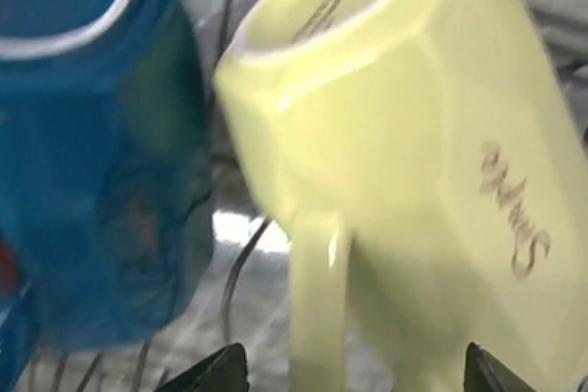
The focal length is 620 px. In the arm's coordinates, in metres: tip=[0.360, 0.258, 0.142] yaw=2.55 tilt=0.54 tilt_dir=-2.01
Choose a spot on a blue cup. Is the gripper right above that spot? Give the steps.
Blue cup: at (35, 117)
Going straight down, the gripper lands at: (351, 363)
Error right in the image ≈ -0.058 m
Error up in the image ≈ 0.059 m
Image right, in the arm's axes = (cos(yaw), sin(yaw)) = (cos(2.55), sin(2.55)) = (-0.830, 0.558)
Image up, in the arm's axes = (-sin(yaw), cos(yaw)) = (-0.558, -0.830)
Move = error right × image right + error up × image up = -0.058 × (-0.830, 0.558) + 0.059 × (-0.558, -0.830) = (0.015, -0.081) m
Goal = tip + move = (0.360, 0.258) + (0.015, -0.081) = (0.375, 0.177) m
Distance to move = √(0.015² + (-0.081)²) = 0.082 m
Lined up (within 0.02 m)? 0.082 ≥ 0.02, so no
